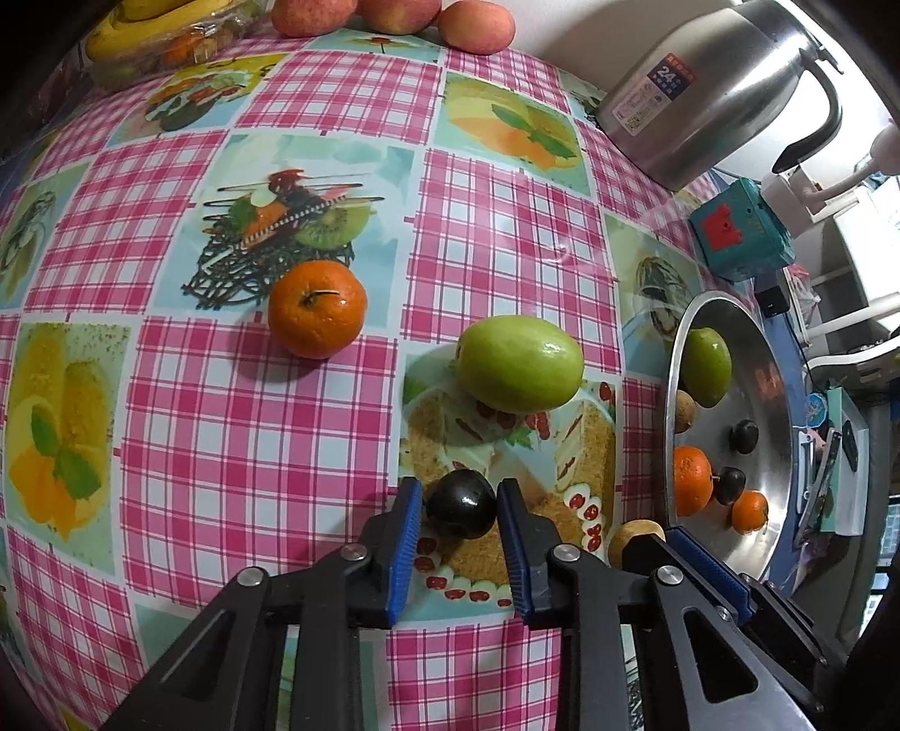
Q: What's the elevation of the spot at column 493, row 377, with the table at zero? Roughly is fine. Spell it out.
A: Three centimetres
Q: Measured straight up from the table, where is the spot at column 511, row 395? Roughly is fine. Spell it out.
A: Three centimetres
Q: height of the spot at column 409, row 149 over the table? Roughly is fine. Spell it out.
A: Zero centimetres
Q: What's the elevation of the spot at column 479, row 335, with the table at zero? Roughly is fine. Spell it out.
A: Three centimetres
